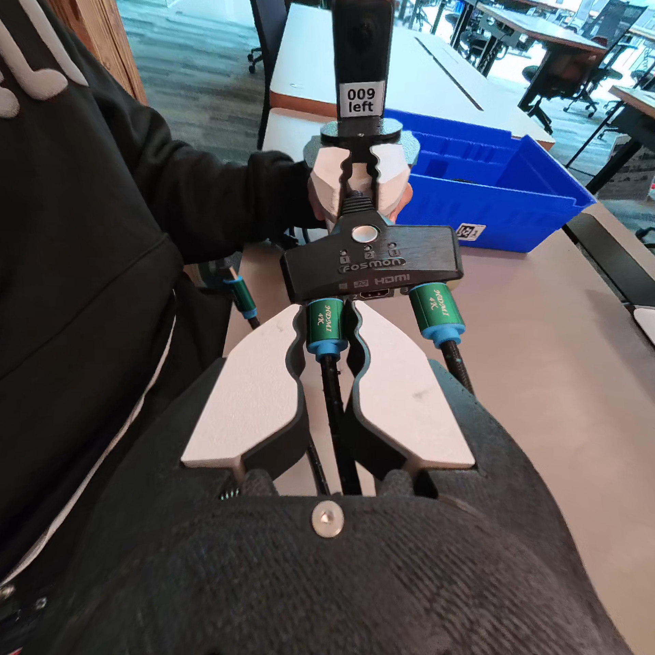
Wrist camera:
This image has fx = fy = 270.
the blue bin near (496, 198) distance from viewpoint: 36 cm
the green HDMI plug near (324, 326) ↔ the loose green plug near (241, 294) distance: 8 cm
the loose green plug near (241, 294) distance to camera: 18 cm
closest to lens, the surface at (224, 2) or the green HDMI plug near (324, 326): The green HDMI plug near (324, 326)
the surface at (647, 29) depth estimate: 344 cm
